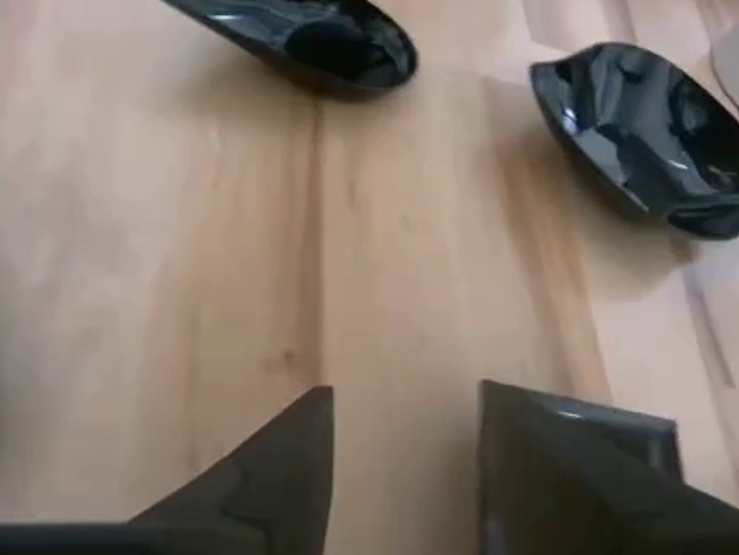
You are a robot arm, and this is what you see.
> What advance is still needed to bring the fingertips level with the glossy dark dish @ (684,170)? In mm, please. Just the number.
119
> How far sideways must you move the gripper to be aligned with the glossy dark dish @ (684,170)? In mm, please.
right 111
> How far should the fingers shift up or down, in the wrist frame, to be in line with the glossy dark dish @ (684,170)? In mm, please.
up 32
